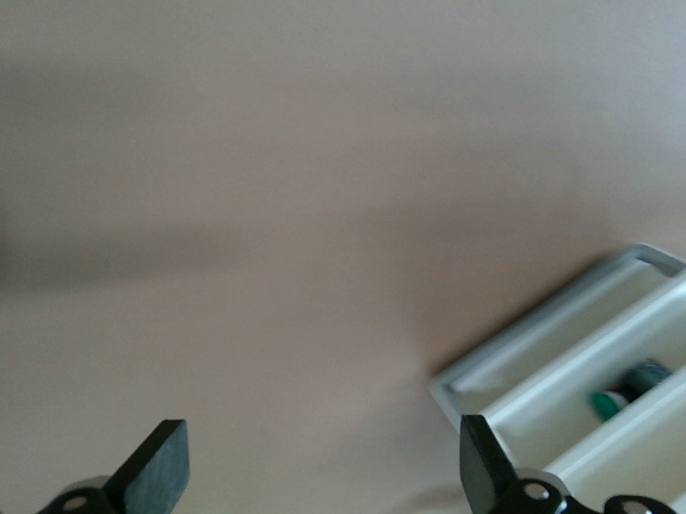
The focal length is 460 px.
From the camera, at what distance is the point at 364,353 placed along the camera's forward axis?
1.479ft

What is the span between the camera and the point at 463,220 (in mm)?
411

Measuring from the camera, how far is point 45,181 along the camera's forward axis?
296 millimetres

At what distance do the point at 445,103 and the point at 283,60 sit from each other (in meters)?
0.129

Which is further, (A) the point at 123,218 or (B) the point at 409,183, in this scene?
(B) the point at 409,183

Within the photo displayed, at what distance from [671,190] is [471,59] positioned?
0.295m

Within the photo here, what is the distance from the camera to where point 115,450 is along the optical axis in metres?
0.413

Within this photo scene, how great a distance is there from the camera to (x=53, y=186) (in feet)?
0.979

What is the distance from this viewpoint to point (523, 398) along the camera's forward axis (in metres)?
0.411

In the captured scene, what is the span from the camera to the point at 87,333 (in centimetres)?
35.3

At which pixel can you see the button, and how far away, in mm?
(620, 395), 453 mm

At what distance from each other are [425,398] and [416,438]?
62mm

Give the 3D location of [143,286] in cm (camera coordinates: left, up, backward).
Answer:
(14.9, -2.2, -34.9)

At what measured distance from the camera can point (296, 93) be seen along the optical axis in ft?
1.040

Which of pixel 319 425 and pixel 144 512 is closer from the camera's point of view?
pixel 144 512

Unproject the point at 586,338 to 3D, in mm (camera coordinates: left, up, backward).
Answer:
(-244, -81, -454)

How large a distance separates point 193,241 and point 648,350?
438 mm

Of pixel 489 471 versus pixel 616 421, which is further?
pixel 616 421
